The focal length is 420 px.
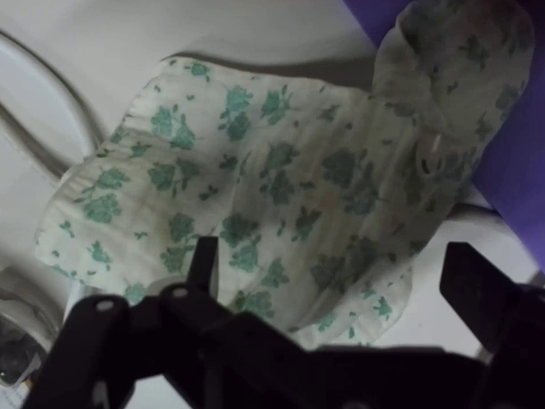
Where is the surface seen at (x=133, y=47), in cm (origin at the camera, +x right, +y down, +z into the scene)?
(-7.2, -8.1, 21.7)

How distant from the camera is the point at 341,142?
0.541 ft

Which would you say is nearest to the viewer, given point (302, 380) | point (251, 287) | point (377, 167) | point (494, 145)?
point (302, 380)

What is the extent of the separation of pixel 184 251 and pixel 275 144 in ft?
0.213

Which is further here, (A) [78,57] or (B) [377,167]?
(A) [78,57]

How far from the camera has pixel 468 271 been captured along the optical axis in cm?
14.6

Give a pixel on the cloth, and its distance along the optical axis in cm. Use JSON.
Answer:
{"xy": [275, 182], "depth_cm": 17.2}

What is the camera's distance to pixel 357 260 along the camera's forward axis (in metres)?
0.159

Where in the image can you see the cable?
[55, 92]

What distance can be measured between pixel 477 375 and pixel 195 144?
160mm

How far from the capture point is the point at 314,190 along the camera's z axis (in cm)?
16.3

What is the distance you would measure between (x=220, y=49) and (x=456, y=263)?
14.8 centimetres

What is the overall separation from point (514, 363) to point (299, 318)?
0.088m

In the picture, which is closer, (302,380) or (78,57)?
(302,380)

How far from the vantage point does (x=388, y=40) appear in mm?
199

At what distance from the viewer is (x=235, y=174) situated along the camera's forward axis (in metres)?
0.201

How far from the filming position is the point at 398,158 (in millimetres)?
157

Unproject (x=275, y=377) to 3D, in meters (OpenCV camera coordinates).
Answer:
(0.000, 0.032, 0.079)

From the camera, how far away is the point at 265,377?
8.0 centimetres
